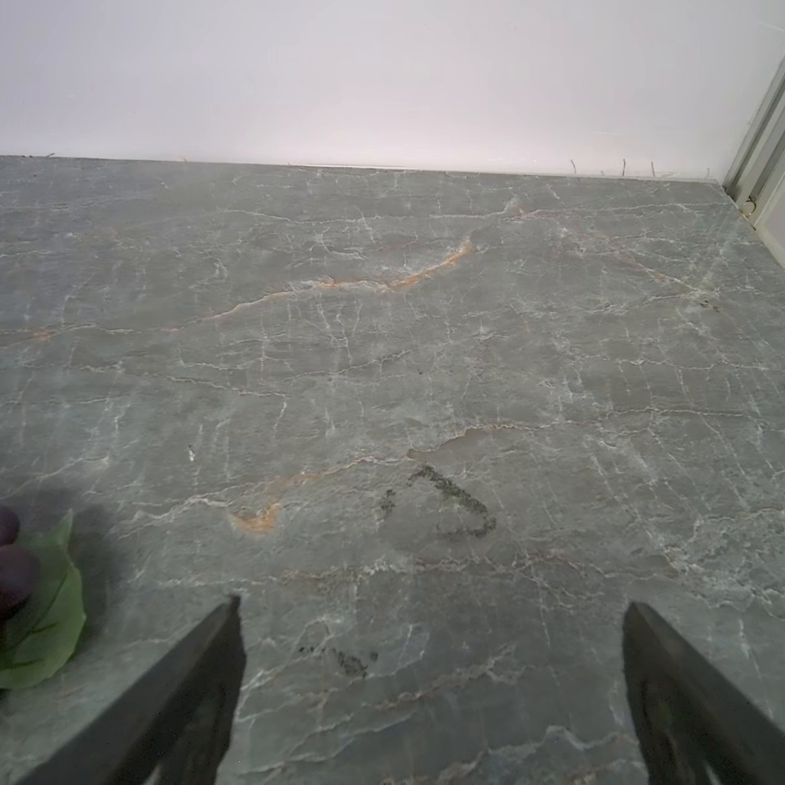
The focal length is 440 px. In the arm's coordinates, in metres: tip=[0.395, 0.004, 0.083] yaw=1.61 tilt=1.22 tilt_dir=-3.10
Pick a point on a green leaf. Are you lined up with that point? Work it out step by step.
Green leaf: pixel (42, 630)
Spot straight below the gripper: (427, 695)
Offset right in the image ≈ -0.129 m
Offset up in the image ≈ 0.016 m
Image right, in the arm's axes = (cos(yaw), sin(yaw)) = (cos(1.61), sin(1.61)) = (-0.039, 0.999)
Image up, in the arm's axes = (-sin(yaw), cos(yaw)) = (-0.999, -0.039)
Move = offset right × image right + offset up × image up = -0.129 × (-0.039, 0.999) + 0.016 × (-0.999, -0.039) = (-0.011, -0.129) m
Target = tip + move = (0.395, 0.004) + (-0.011, -0.129) = (0.384, -0.125) m
Length of the move = √((-0.011)² + (-0.129)²) = 0.129 m
Lined up (within 0.02 m)? 0.129 ≥ 0.02, so no
